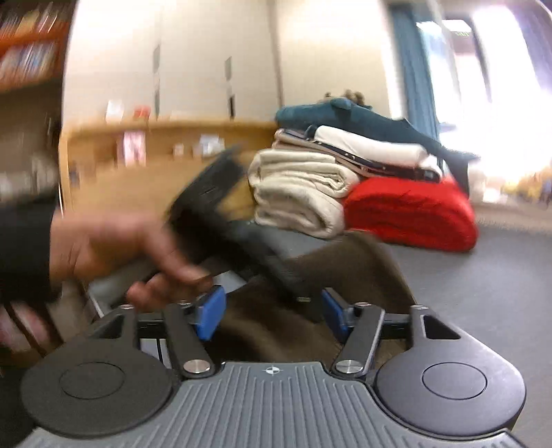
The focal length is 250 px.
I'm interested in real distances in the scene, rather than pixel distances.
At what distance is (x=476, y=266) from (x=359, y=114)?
0.902 m

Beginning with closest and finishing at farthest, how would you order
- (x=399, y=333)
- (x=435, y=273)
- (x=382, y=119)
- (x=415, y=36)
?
(x=399, y=333), (x=435, y=273), (x=382, y=119), (x=415, y=36)

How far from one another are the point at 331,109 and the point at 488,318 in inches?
48.00

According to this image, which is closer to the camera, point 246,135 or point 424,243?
point 424,243

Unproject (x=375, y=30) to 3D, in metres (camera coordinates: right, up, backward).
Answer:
(0.708, 1.387, -1.272)

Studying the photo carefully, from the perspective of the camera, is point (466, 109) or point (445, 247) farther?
point (466, 109)

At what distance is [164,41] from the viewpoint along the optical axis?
1.062 m

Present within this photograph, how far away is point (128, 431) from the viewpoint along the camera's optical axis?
1.33 inches

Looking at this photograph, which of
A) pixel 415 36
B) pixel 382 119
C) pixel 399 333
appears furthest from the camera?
pixel 415 36

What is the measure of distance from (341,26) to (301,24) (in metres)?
0.352

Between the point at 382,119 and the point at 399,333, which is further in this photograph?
the point at 382,119

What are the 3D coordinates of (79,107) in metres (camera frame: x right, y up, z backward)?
(-0.863, 0.561, -0.819)

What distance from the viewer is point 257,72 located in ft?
5.318

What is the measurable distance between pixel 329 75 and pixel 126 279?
187.6 centimetres

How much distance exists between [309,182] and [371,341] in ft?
3.866

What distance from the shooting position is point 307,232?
1224 millimetres

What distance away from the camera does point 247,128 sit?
4.747 feet

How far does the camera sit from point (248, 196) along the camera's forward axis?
1.437 metres

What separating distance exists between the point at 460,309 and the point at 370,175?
0.758 meters

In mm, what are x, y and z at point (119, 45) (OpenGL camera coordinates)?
(-770, 946, -880)

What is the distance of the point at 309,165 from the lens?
120.2 cm

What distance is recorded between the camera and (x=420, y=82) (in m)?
1.580

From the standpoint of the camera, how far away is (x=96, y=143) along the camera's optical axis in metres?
0.854
